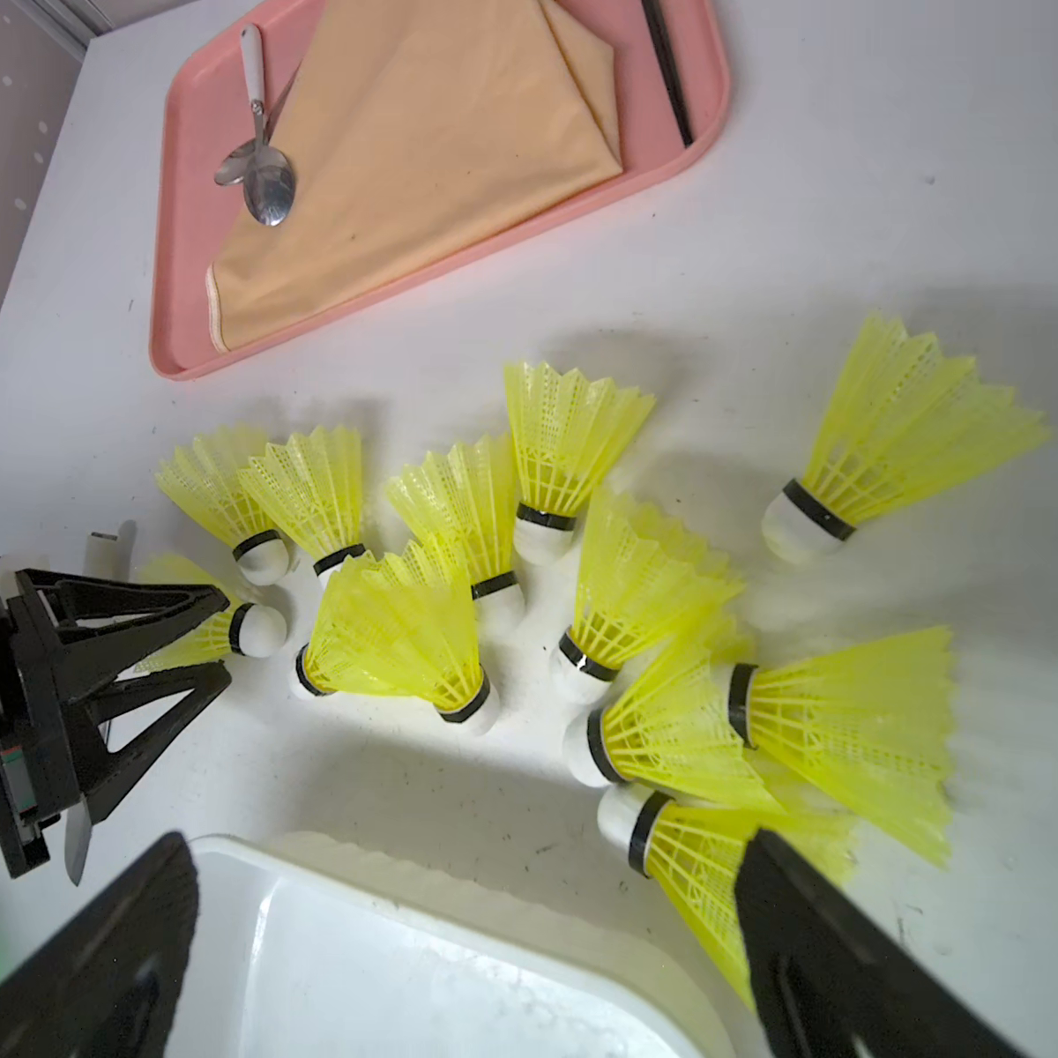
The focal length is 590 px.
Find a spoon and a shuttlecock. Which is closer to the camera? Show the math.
Spoon: at (268, 185), depth ≈ 38.0 cm
Shuttlecock: at (920, 428), depth ≈ 19.9 cm
Comparison: 19.9 < 38.0
Answer: shuttlecock
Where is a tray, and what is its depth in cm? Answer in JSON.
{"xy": [209, 122], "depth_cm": 45.3}
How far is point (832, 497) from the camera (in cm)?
21.1
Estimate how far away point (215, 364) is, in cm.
38.6
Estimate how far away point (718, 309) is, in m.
0.261
